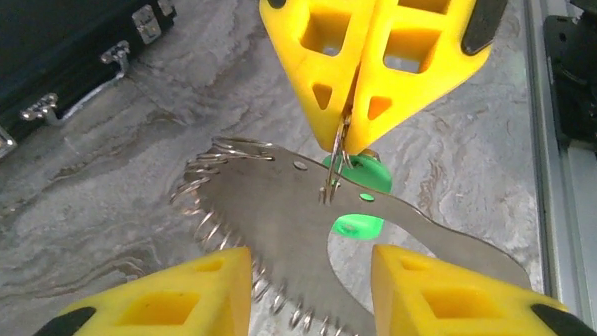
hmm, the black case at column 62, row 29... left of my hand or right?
left
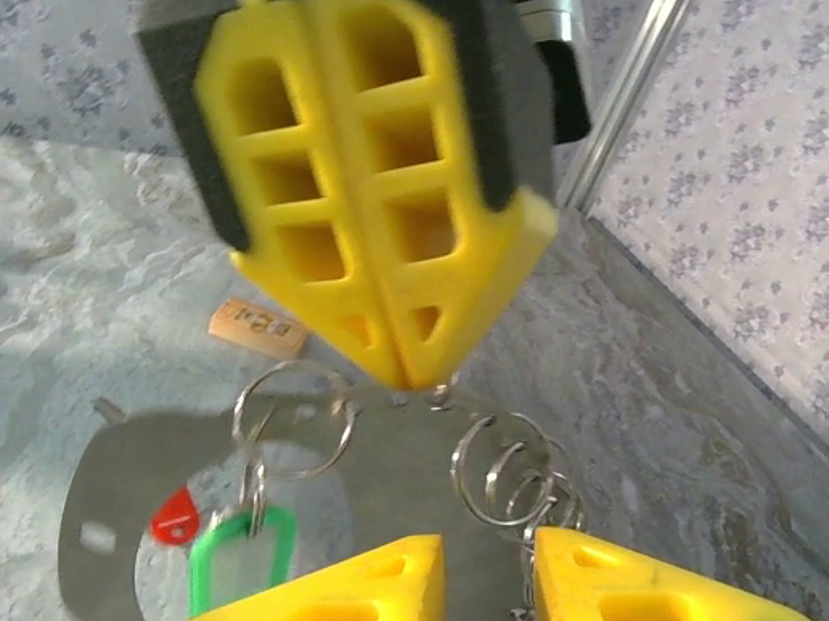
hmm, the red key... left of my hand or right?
left
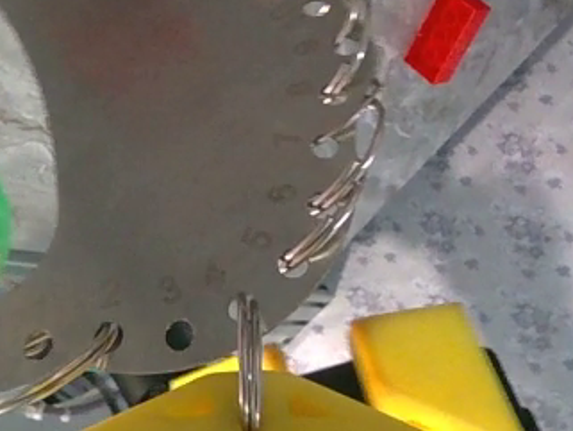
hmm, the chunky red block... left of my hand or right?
right
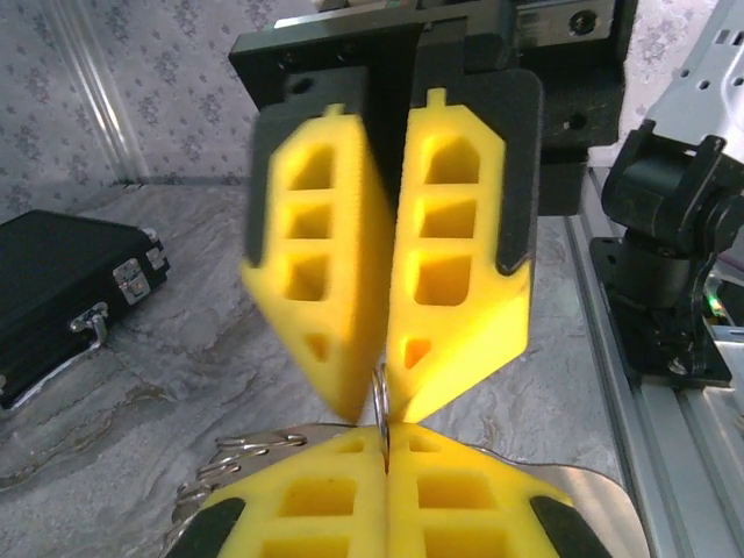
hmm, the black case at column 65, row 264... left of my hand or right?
left
